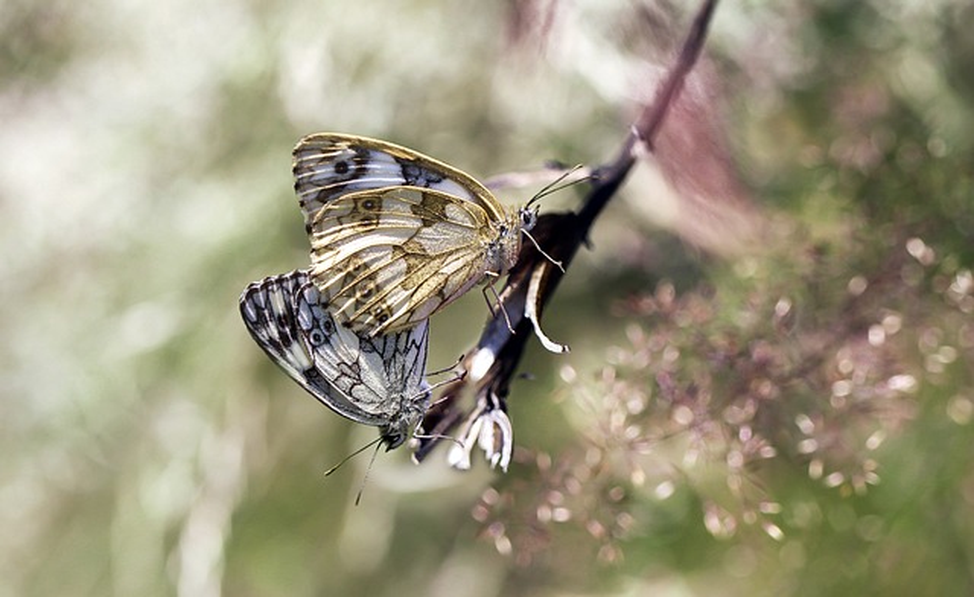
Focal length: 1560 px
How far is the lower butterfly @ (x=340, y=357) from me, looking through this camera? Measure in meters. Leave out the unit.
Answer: 0.194
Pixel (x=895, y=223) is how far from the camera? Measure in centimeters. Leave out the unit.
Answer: 23.5
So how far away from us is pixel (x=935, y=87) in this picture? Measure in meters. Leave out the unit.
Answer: 0.279
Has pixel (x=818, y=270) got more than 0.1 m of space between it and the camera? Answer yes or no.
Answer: Yes
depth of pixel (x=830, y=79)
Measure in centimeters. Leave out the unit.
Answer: 29.0
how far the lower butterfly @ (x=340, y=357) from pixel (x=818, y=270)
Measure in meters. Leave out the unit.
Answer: 0.078
